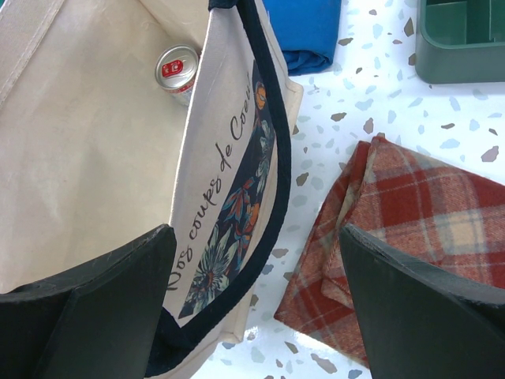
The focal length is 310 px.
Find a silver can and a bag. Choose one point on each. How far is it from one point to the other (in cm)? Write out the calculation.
Silver can: pixel (177, 63), depth ~ 31.8 cm
Bag: pixel (106, 161), depth ~ 32.8 cm
Offset across the image ~ 12.7 cm
Depth offset = 32.8 - 31.8 = 1.0 cm
Distance = sqrt(offset across the image**2 + depth offset**2) = sqrt(12.7**2 + 1.0**2) = 12.7 cm
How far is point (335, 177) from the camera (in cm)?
38.3
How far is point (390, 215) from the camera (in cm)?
31.8
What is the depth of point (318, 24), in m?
0.390
